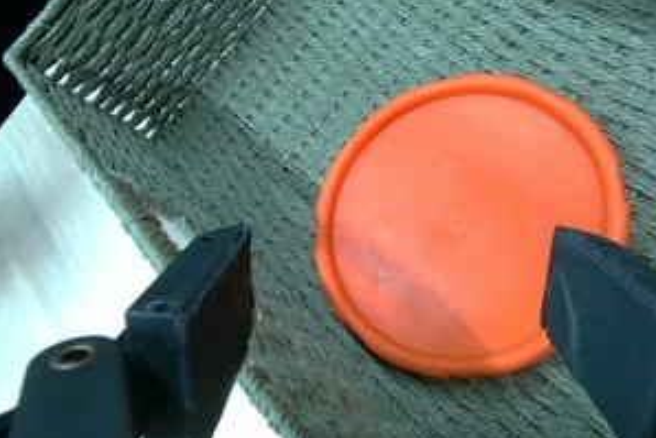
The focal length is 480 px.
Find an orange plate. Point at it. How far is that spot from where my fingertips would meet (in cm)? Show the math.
Where the fingertips would meet: pixel (389, 247), depth ≈ 11.2 cm
Orange plate: pixel (476, 166), depth ≈ 24.3 cm
Forward = object depth - fingertip depth = 24.3 - 11.2 = 13.1 cm
Right of the fingertips ≈ 5.5 cm
Down from the fingertips ≈ -3.4 cm
Distance = √(forward² + right² + down²) = √(13.1² + 5.5² + (-3.4)²) = 14.6 cm
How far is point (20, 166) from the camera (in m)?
0.465
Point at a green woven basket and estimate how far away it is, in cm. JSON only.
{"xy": [205, 89], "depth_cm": 36.8}
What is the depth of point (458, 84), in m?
0.254
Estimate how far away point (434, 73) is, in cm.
28.7
